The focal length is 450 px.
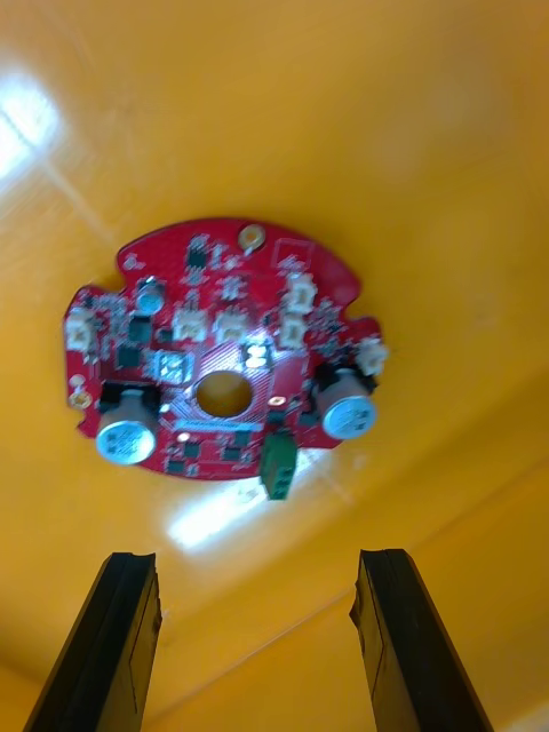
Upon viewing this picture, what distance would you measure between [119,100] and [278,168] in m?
0.043

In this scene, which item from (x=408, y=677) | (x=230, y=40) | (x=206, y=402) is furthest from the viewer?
(x=206, y=402)

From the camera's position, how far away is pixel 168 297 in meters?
0.121

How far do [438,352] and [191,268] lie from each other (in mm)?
90

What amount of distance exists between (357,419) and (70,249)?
93 millimetres

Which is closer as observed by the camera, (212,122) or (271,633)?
(212,122)

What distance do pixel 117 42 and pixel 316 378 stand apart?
10.1cm

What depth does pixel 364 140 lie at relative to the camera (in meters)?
0.123

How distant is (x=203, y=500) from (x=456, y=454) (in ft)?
0.322

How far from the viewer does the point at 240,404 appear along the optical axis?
14.4 centimetres

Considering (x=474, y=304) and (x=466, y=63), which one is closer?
(x=466, y=63)

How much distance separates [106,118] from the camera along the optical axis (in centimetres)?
11.2

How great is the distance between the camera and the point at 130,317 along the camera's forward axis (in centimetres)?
12.3

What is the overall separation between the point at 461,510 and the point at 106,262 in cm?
16.6

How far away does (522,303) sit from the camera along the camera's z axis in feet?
0.498

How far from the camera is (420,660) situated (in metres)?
0.073

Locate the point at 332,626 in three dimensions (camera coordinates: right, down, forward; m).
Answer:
(0.029, 0.116, 0.190)

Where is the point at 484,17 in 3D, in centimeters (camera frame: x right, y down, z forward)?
(5.8, -8.8, 11.6)

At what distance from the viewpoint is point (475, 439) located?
0.172 metres

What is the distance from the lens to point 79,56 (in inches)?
4.17

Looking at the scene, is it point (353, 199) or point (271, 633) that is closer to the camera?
point (353, 199)

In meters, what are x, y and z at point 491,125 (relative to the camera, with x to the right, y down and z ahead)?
(0.065, -0.066, 0.127)

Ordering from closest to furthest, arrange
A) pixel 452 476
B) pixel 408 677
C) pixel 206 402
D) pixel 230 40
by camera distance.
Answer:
1. pixel 408 677
2. pixel 230 40
3. pixel 206 402
4. pixel 452 476
